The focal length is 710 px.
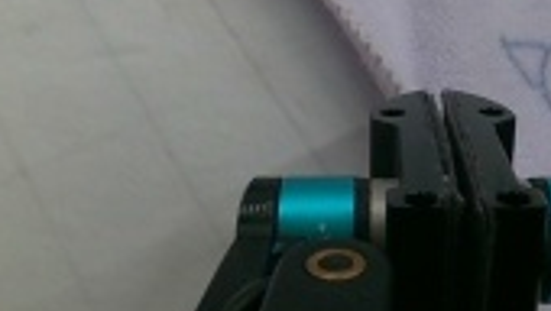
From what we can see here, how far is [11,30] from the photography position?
11.8 cm

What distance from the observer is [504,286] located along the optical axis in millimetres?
75

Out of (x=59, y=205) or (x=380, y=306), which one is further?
(x=59, y=205)

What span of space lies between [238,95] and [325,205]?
4.3cm

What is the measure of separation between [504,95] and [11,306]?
8.0cm

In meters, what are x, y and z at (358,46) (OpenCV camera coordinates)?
(0.013, -0.017, 0.111)

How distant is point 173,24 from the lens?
0.124m

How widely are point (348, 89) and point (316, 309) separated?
57 millimetres

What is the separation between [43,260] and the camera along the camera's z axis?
0.102m

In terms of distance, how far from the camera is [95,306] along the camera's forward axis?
101 millimetres

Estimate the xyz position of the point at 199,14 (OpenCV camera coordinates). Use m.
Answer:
(-0.013, -0.025, 0.126)

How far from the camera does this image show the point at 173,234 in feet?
0.351

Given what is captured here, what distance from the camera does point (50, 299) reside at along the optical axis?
0.100m

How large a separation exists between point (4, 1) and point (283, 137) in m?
0.051

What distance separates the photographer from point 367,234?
8.0 centimetres

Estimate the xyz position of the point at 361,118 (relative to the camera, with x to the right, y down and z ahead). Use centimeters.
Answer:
(1.5, -0.6, 11.8)

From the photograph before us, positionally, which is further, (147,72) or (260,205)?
(147,72)

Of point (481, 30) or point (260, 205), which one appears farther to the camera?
point (481, 30)

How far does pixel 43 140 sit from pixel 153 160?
1.6 centimetres

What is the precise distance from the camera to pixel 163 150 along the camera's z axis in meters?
0.113

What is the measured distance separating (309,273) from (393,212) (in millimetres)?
12
